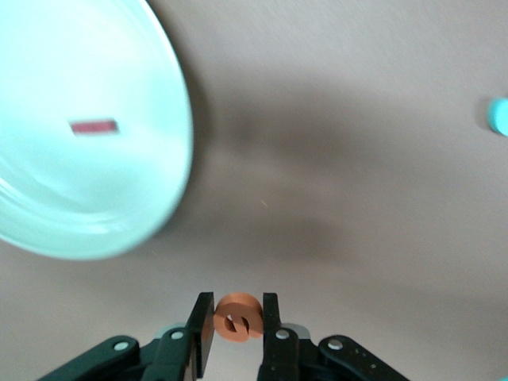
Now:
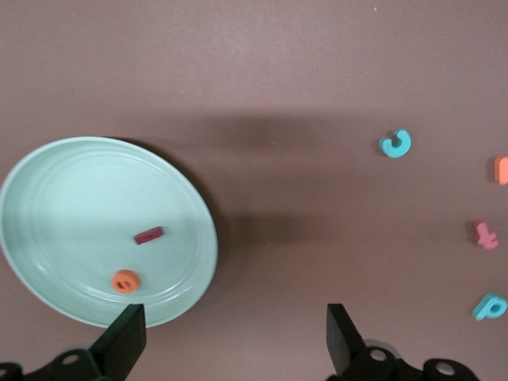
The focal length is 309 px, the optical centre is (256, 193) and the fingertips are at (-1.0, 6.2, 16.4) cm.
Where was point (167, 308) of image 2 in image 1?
[79, 241]
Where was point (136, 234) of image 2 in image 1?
[78, 119]
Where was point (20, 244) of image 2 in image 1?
out of view
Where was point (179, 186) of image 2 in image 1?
[162, 65]
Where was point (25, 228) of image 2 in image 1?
out of view
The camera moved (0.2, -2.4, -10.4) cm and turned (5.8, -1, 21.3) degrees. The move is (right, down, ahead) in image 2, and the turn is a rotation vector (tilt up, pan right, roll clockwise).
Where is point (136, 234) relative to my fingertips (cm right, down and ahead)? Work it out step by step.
Match in image 1: (78, 119)
Lens distortion: small
Corrected for the turn = (78, 119) rotated by (-5.8, 1, -21.3) degrees = (78, 218)
Parallax in x = 78 - 136 = -58 px
Pixels from centre = 78 - 256 = -178 px
Depth = (focal length × move right - pixels from centre × move ahead) / parallax = (309 × 0.2 - (-178) × (-10.4)) / (-58) = (61.8 - 1851.2) / (-58) = -1789.4 / (-58) = 30.9 cm
Right of the camera = (x - centre x) × depth / focal length = (136 - 256) × 30.9 / 309 = -12.0 cm
Down from the camera = (y - centre y) × depth / focal length = (234 - 193) × 30.9 / 309 = 4.1 cm
From the fingertips = (right, down, depth) - fingertips = (-12.0, 4.1, 30.9) - (-1.0, 6.2, 16.4) = (-11.0, -2.1, 14.5) cm
Would the fingertips close on that exact spot? no
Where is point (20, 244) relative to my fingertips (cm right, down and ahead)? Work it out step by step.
Match in image 1: out of view, so can't triangulate
Estimated depth ≈ 28.5 cm
Right of the camera ≈ -22.1 cm
Down from the camera ≈ 4.7 cm
From the fingertips = (right, down, depth) - fingertips = (-22.1, 4.7, 28.5) - (-1.0, 6.2, 16.4) = (-21.1, -1.5, 12.1) cm
Would the fingertips close on that exact spot? no
